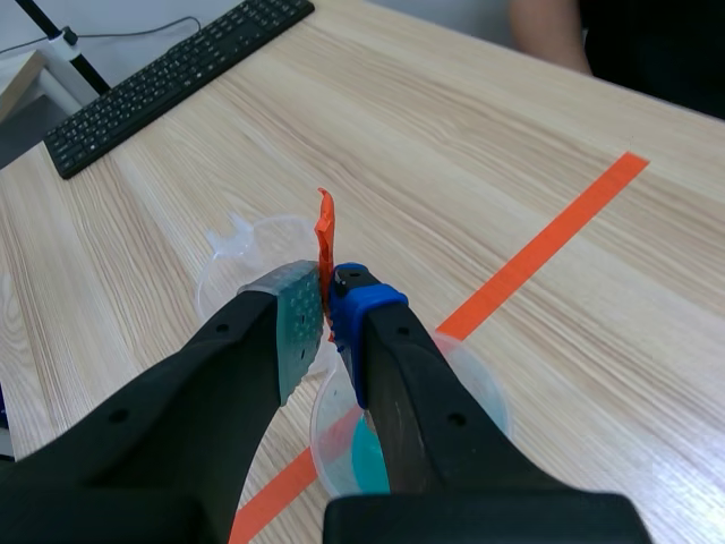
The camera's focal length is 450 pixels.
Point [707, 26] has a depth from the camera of 429mm.
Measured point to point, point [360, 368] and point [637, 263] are 278mm apart.
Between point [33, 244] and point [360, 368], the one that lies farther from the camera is point [33, 244].
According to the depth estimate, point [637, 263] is 309mm from the camera.
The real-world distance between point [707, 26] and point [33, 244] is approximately 769mm.
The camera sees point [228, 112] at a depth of 557mm.
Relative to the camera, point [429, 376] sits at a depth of 76mm.
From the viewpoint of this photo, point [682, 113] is 365mm away.
